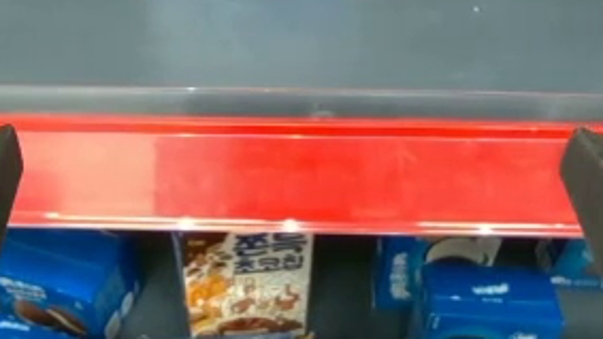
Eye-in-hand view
Report the depth value at point x=437, y=120.
[A] 45 centimeters [B] 12 centimeters [C] 24 centimeters
C
Less than 50 centimeters between the lens and point x=465, y=180?
[A] No [B] Yes
B
please estimate depth for point x=335, y=101
[A] 23 centimeters [B] 39 centimeters
A
Please report the distance between the lens and point x=263, y=18.
[A] 26 centimeters [B] 18 centimeters [C] 12 centimeters
A
Say whether point x=194, y=158 is located less than 10 centimeters from the camera that shot this.
[A] Yes [B] No
B
Estimate depth: point x=154, y=167.
[A] 43 centimeters [B] 23 centimeters
B
How far back from the lens is point x=493, y=60?
[A] 25 centimeters [B] 47 centimeters
A
